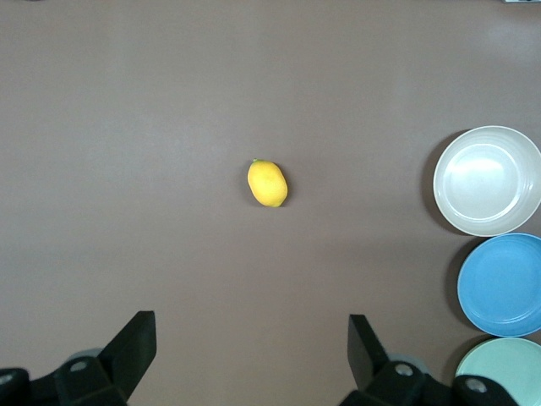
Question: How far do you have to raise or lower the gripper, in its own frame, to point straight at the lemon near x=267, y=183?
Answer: 66 mm up

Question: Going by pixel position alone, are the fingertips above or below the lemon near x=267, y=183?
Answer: below

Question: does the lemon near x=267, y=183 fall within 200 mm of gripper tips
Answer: no

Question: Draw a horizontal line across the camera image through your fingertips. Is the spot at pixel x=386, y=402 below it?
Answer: yes

